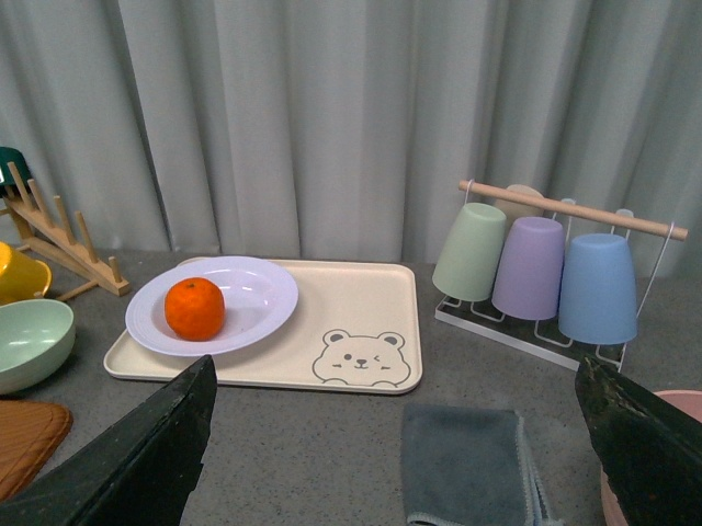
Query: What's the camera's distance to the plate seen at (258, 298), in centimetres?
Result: 64.8
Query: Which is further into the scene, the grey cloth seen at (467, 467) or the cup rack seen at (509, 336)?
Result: cup rack
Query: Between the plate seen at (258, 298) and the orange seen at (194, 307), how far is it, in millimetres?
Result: 134
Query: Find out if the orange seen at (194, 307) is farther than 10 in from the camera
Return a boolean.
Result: true
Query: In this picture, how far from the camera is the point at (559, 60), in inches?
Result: 23.0
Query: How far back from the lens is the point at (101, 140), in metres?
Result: 0.666
